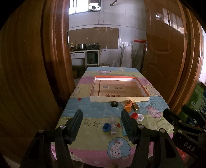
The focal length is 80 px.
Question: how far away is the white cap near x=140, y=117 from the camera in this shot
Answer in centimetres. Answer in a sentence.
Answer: The z-distance from the camera to the white cap near x=140, y=117 is 27.5cm.

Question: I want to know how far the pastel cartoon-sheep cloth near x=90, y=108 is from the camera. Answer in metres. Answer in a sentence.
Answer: The range from the camera to the pastel cartoon-sheep cloth near x=90, y=108 is 0.329m.

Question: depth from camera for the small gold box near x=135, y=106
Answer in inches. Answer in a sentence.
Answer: The distance between the lens and the small gold box near x=135, y=106 is 12.4in.

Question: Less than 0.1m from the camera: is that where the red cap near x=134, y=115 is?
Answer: nope

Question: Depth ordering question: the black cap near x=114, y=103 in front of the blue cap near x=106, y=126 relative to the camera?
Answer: nope

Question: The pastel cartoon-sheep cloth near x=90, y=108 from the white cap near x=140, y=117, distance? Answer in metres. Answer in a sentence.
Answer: The vector from the pastel cartoon-sheep cloth near x=90, y=108 to the white cap near x=140, y=117 has a length of 0.213m.

